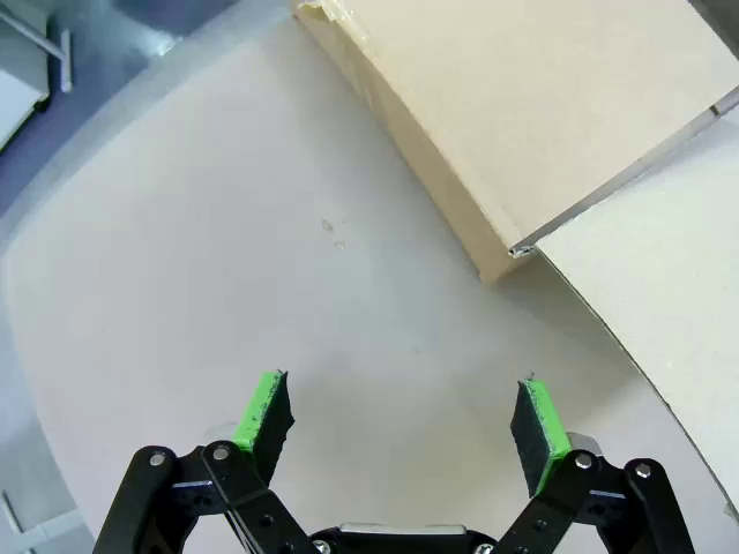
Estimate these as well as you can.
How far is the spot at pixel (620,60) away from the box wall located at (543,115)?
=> I'd say 0.050m.
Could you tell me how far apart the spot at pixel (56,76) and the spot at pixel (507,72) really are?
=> Looks like 1.926m.
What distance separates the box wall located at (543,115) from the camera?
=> Looks like 0.135m.
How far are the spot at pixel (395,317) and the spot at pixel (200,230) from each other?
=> Around 0.147m, point to point.
